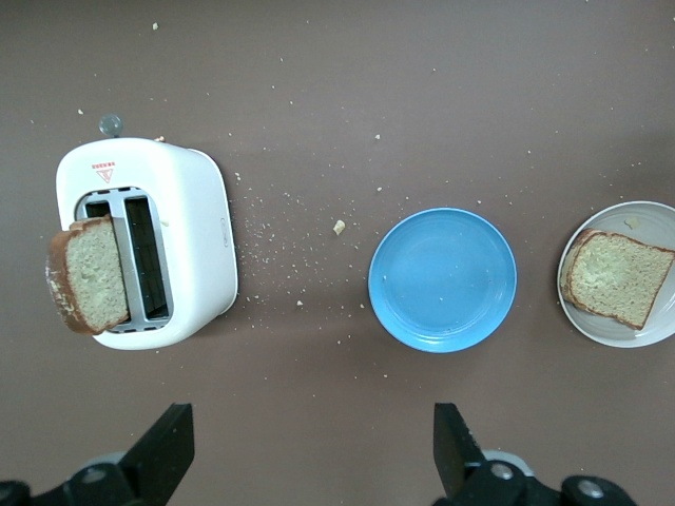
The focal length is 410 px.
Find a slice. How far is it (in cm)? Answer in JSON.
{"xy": [85, 279], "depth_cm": 37.1}
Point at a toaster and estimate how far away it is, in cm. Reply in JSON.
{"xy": [160, 190], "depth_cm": 40.6}
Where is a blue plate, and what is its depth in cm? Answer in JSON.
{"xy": [441, 279], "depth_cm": 56.3}
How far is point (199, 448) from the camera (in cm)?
61.9
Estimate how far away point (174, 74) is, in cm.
54.5
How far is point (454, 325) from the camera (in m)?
0.571
